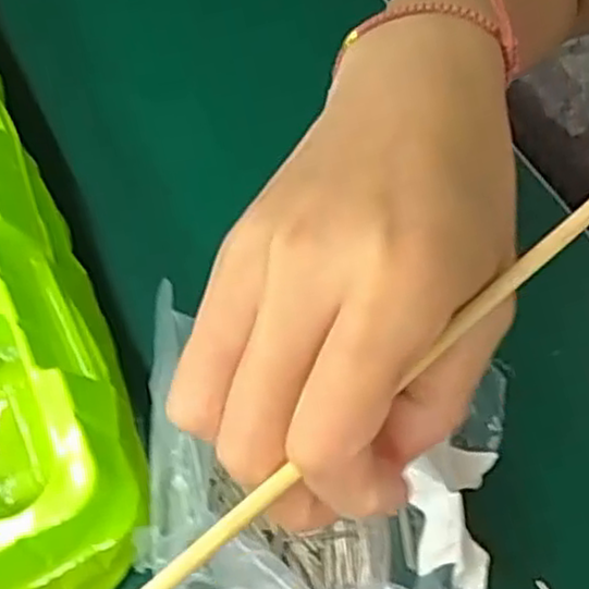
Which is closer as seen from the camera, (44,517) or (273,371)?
(273,371)

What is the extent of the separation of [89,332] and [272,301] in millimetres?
117

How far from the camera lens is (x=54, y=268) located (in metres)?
0.29

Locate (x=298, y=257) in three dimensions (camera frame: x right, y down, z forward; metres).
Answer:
(0.001, -0.008, 0.183)

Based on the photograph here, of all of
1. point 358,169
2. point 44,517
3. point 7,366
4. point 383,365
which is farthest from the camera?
point 7,366

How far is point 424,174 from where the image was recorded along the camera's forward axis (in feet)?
0.61

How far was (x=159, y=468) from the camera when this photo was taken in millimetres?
234

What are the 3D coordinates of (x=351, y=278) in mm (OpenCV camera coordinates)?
(13, -4, 175)

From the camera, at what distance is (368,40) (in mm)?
246

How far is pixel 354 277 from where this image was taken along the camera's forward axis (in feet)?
0.57

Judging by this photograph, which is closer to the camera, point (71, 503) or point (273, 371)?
point (273, 371)

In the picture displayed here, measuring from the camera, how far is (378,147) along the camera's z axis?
0.20m

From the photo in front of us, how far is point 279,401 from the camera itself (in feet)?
0.60

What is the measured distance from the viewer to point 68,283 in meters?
0.29

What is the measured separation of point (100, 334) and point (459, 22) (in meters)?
0.16

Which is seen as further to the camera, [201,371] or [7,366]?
[7,366]

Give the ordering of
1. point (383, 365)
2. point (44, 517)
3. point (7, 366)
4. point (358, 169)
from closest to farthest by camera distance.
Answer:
point (383, 365) < point (358, 169) < point (44, 517) < point (7, 366)

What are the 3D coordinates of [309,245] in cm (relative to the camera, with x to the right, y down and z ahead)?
(0.4, -1.1, 18.2)

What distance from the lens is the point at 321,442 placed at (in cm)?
16.9

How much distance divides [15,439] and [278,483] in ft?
0.36

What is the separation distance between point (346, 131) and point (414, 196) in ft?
0.12
